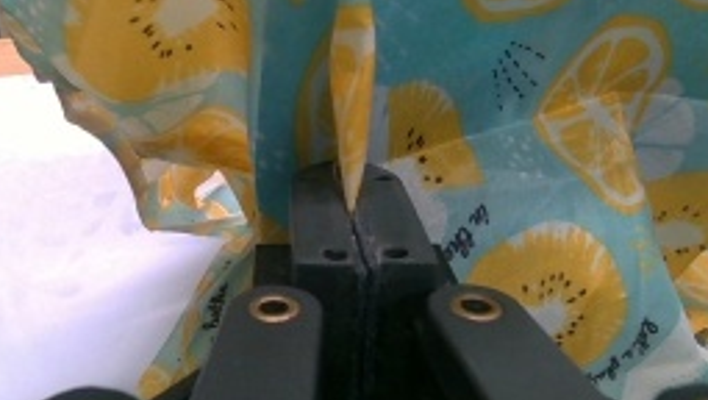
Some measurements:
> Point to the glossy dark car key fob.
Glossy dark car key fob not found
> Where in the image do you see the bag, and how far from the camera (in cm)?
(548,23), 14.5 cm
